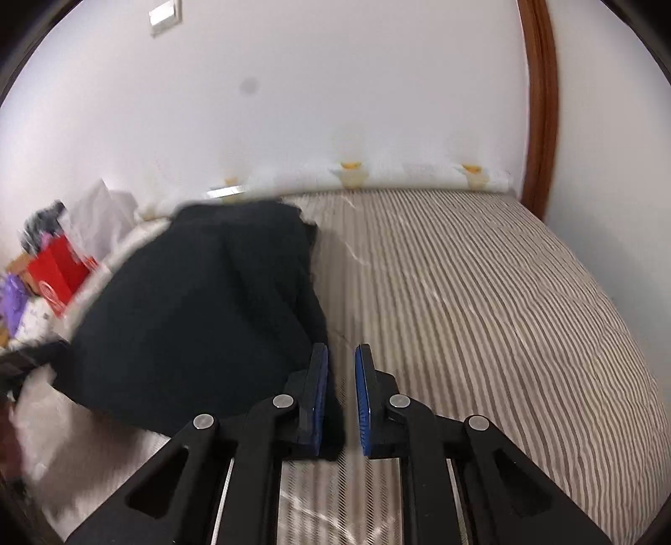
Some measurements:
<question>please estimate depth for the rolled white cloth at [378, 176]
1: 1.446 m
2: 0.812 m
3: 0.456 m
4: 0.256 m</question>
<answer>3</answer>
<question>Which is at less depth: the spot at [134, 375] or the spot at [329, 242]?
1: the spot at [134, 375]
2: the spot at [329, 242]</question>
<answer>1</answer>
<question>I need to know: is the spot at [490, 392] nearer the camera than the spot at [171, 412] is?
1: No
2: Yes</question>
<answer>1</answer>
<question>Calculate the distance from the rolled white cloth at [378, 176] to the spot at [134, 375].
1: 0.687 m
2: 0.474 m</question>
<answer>2</answer>
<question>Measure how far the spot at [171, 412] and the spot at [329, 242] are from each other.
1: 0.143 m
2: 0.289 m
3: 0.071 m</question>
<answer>2</answer>
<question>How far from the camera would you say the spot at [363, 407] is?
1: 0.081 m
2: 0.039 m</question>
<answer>1</answer>
